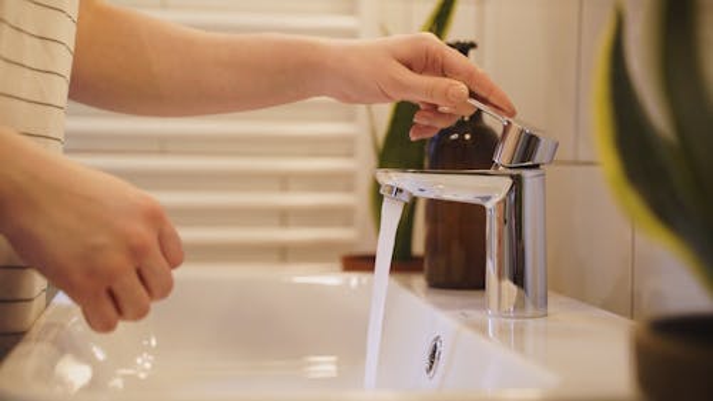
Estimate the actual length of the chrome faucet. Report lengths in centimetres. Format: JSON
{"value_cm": 16.1}
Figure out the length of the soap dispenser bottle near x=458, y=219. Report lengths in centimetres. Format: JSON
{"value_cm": 21.0}
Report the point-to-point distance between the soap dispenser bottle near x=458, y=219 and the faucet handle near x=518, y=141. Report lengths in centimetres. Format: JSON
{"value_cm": 21.1}
